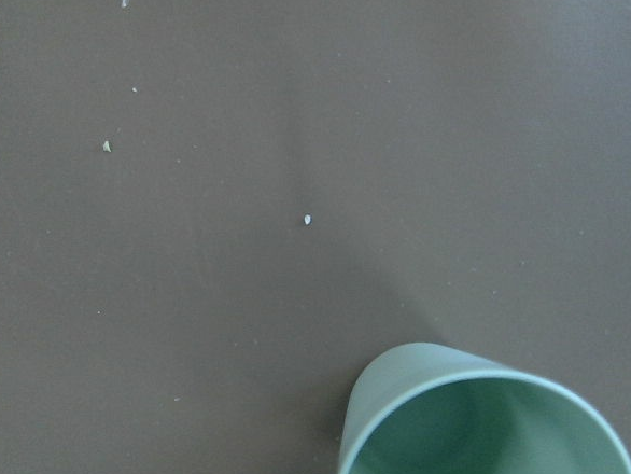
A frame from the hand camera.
<question>How far back from the lens is pixel (20, 5)? I need it in centimetres. Answer in JSON.</question>
<answer>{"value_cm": 20.2}</answer>
<question>Compute the norm of the vector from pixel (20, 5) to pixel (430, 443). I need it in centimetres. Answer in JSON.</question>
<answer>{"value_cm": 24.2}</answer>
<question>Tell me how far into the scene pixel (430, 443) sits, measured from the camera. I need it in centimetres. Answer in JSON.</question>
<answer>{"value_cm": 20.1}</answer>
<question>Estimate depth: pixel (565, 165). I need it in centimetres. Answer in JSON.</question>
<answer>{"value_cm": 20.5}</answer>
<question>What distance is pixel (173, 55) from the camera at? I need it in centimetres. Answer in JSON.</question>
<answer>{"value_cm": 20.3}</answer>
<question>What's the length of the vector from pixel (173, 55) to pixel (362, 103)? I need it in centimetres. Answer in JSON.</question>
<answer>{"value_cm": 7.9}</answer>
